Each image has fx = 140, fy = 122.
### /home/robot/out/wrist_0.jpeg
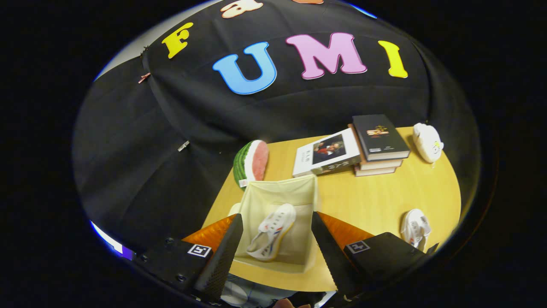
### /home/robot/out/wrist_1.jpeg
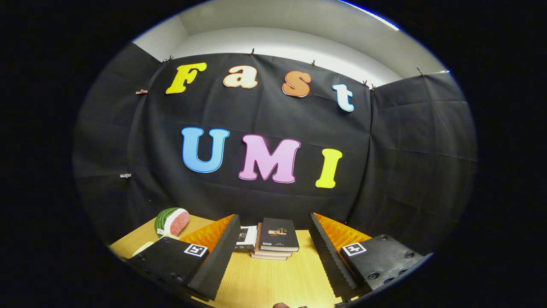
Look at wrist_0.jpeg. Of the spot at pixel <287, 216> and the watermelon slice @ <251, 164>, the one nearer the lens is the spot at pixel <287, 216>.
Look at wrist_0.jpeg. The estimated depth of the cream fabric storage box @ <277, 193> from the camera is 38.2 cm.
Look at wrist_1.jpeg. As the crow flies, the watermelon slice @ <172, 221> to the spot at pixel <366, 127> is 147.9 cm.
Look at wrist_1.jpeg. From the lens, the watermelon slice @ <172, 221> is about 46.3 cm away.
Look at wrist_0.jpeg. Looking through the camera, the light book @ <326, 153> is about 48.9 cm away.
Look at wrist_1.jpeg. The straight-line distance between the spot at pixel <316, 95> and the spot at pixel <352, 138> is 45.2 cm.
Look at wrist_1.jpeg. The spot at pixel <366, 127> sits 95.8 cm from the camera.
